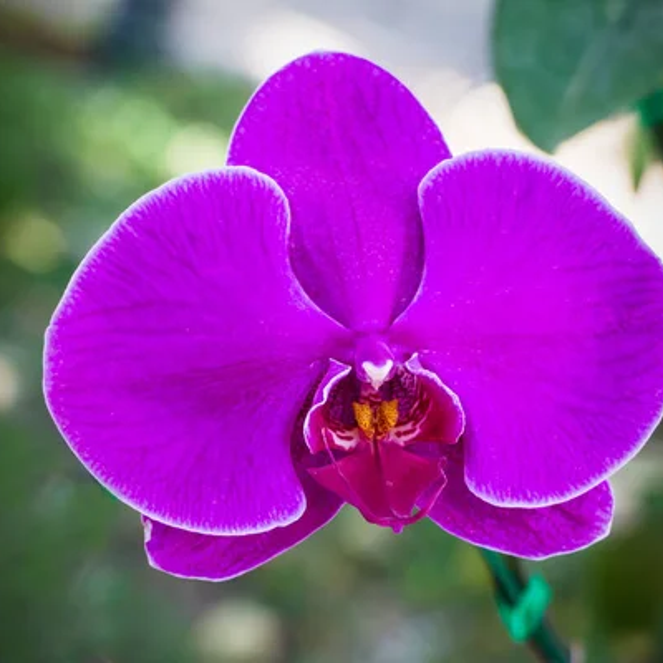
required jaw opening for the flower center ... 2.4 cm
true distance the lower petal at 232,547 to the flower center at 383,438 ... 3.0 cm
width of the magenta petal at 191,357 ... 4.3 cm
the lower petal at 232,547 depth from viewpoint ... 22.3 cm
